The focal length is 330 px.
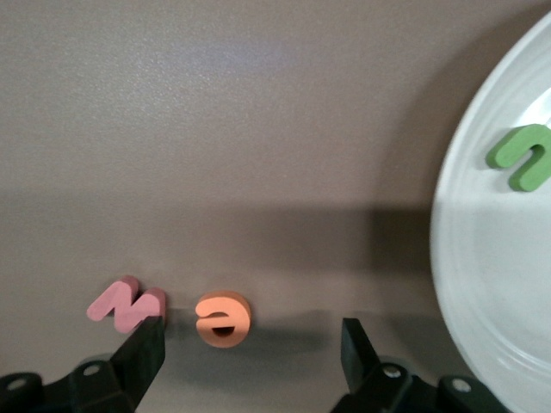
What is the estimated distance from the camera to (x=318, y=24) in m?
0.141

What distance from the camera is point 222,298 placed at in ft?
0.502

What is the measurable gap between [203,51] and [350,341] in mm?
135

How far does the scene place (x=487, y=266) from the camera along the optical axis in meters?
0.151

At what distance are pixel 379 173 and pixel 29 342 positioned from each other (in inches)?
7.43

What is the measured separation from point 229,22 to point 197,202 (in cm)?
7.9

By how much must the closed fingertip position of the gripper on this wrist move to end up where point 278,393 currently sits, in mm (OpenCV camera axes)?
(11, 34, 3)

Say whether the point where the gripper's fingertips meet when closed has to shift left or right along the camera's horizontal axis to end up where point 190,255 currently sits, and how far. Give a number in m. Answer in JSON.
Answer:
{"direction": "left", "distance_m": 0.030}

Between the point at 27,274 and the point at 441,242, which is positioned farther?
the point at 27,274

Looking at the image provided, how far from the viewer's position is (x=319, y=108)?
146mm

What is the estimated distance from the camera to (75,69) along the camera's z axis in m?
0.145

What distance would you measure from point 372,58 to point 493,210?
0.282ft

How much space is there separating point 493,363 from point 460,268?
4.5 cm

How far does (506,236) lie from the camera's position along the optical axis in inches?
5.88

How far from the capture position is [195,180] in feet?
0.497

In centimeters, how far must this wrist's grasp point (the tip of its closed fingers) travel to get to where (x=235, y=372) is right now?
2.5

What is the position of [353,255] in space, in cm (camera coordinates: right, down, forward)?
(3.5, 2.2, 15.5)

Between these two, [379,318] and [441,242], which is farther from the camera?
[379,318]

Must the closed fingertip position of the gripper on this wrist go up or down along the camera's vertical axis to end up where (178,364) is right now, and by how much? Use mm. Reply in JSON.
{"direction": "down", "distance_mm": 19}

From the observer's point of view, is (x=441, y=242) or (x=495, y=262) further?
(x=495, y=262)

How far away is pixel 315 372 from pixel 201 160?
11.7cm

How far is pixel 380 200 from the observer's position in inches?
5.93

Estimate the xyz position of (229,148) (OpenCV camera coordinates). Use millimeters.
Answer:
(-22, -27, 149)

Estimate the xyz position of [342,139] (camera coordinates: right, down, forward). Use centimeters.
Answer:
(2.9, -3.0, 14.7)

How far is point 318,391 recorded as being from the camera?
0.166m
